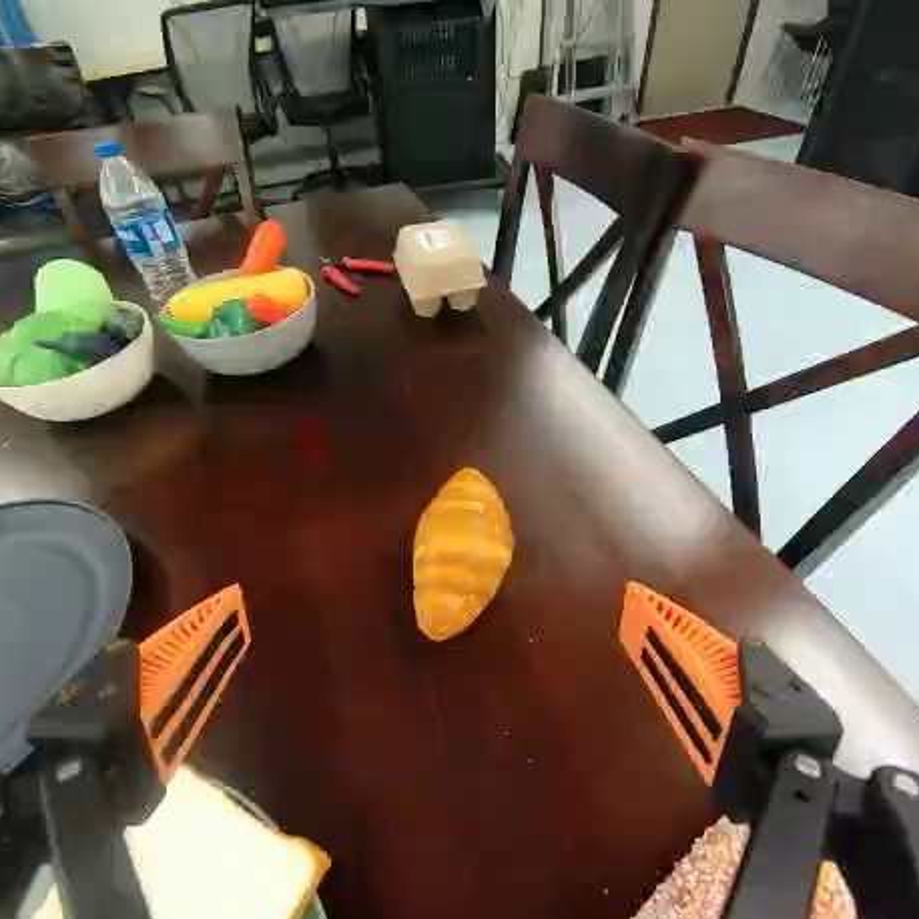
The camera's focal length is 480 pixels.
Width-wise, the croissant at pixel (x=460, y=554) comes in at 6.8 centimetres.
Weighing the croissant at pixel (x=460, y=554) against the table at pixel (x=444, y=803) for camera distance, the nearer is the table.
